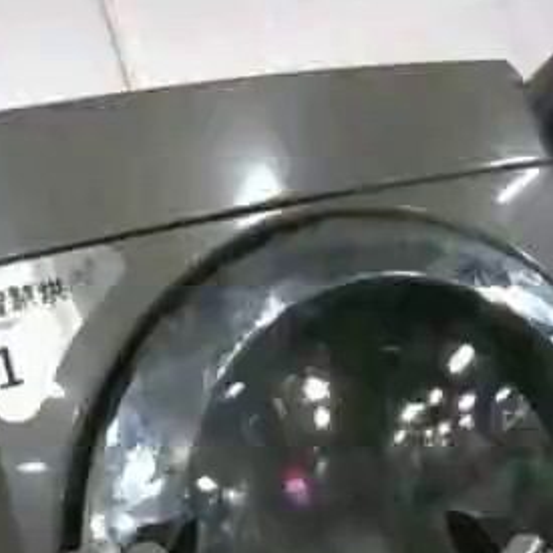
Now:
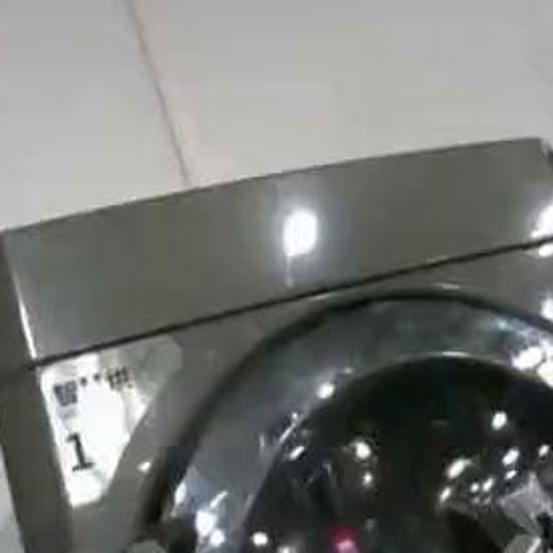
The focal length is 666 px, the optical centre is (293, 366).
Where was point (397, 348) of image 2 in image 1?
[355, 267]
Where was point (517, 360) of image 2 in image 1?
[480, 284]
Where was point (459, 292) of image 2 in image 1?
[420, 214]
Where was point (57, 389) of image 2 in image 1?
out of view
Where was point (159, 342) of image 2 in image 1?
[98, 253]
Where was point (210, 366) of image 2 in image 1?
[153, 281]
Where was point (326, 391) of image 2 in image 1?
[277, 310]
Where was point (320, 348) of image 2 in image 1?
[271, 265]
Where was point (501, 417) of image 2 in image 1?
[463, 345]
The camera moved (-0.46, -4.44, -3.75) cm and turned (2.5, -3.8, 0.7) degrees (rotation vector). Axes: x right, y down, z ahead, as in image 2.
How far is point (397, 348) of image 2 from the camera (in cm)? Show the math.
Same point in image 1: (355, 267)
Lens distortion: small
Corrected for the turn = (355, 267) rotated by (-2.5, 3.8, -0.7) degrees = (398, 295)
Disparity in y = 295 - 348 = -53 px
Pixels from centre = 295 - 366 = -71 px
Depth = (focal length × move down - pixels from centre × move ahead) / disparity = (666 × (-4.44) - (-71) × (-3.75)) / (-53) = (-2957.04 - 266.25) / (-53) = -3223.29 / (-53) = 60.8 cm
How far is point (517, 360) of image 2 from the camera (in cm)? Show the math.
Same point in image 1: (480, 284)
Lens distortion: small
Corrected for the turn = (480, 284) rotated by (-2.5, 3.8, -0.7) degrees = (527, 309)
Disparity in y = 309 - 360 = -51 px
Pixels from centre = 309 - 366 = -57 px
Depth = (focal length × move down - pixels from centre × move ahead) / disparity = (666 × (-4.44) - (-57) × (-3.75)) / (-51) = (-2957.04 - 213.75) / (-51) = -3170.79 / (-51) = 62.2 cm
